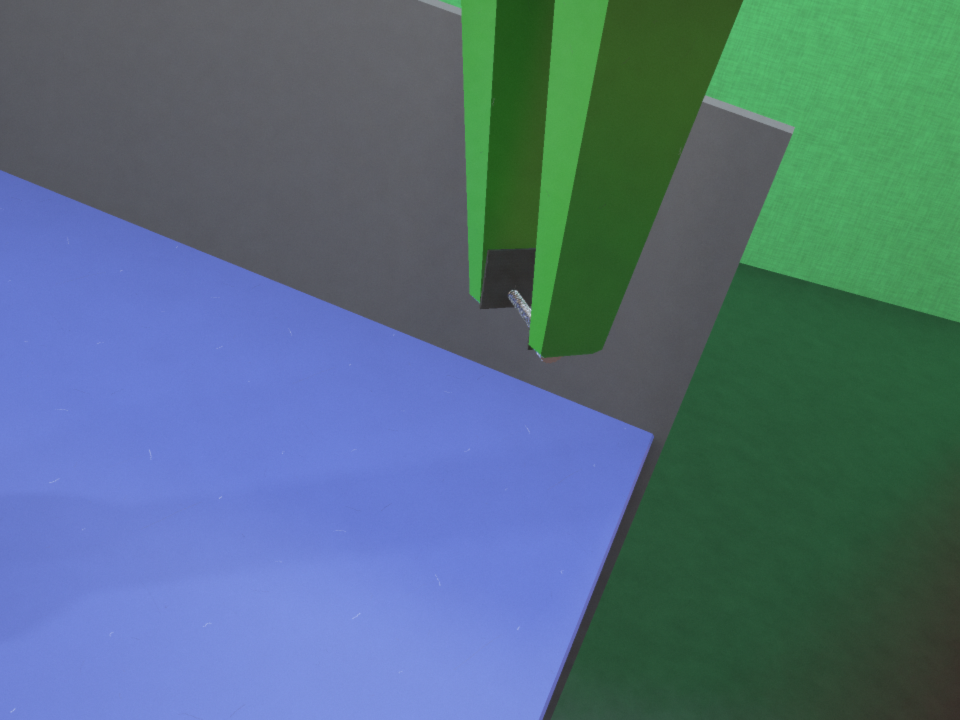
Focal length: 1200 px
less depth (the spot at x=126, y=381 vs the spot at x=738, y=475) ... The spot at x=126, y=381.
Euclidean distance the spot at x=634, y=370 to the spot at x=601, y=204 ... 72.2cm.
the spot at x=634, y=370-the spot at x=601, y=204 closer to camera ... The spot at x=601, y=204.
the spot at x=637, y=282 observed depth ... 93.8cm.
